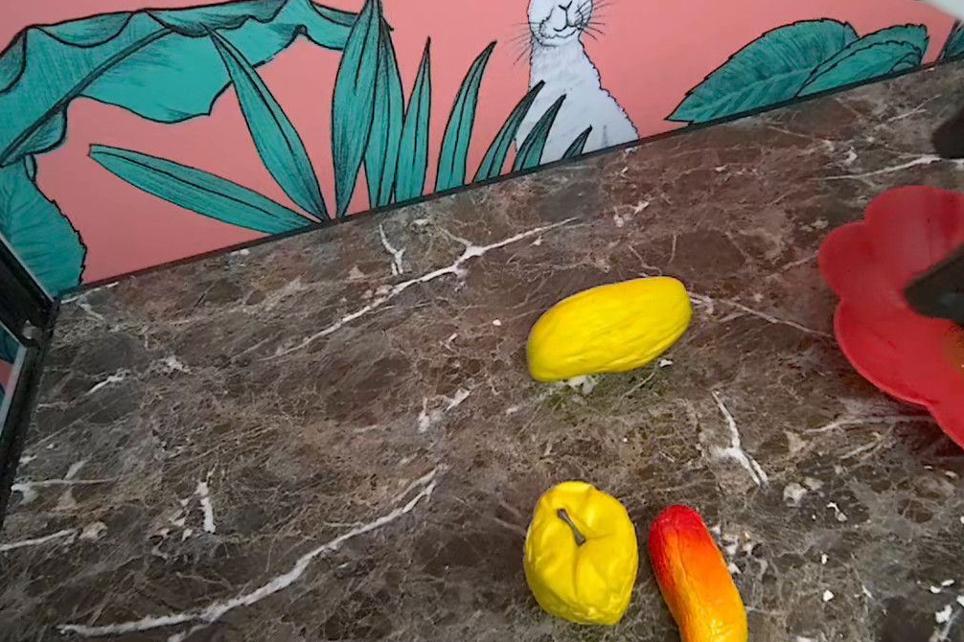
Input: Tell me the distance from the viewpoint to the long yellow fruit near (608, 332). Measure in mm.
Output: 451 millimetres
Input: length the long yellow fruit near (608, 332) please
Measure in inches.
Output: 5 inches
